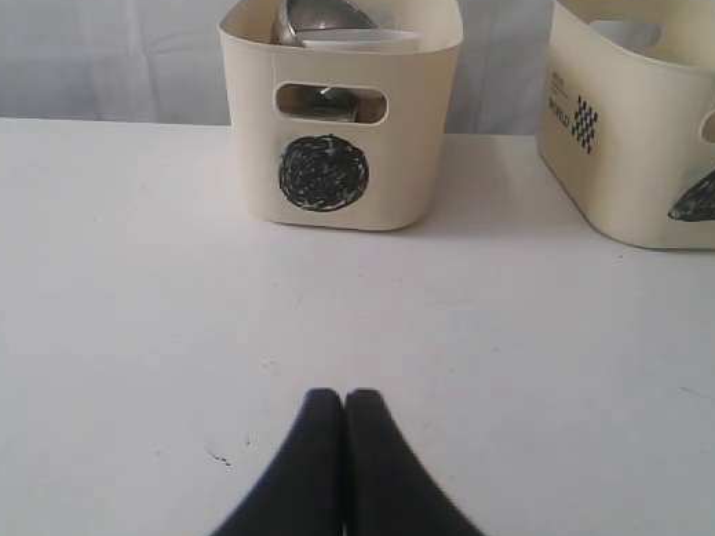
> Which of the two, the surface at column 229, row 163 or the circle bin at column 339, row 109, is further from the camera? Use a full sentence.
Of the two, the surface at column 229, row 163 and the circle bin at column 339, row 109, the farther is the surface at column 229, row 163.
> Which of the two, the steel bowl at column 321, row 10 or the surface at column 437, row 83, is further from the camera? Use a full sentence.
Of the two, the steel bowl at column 321, row 10 and the surface at column 437, row 83, the farther is the steel bowl at column 321, row 10.
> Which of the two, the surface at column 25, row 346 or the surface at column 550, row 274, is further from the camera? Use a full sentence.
Of the two, the surface at column 25, row 346 and the surface at column 550, row 274, the farther is the surface at column 550, row 274.
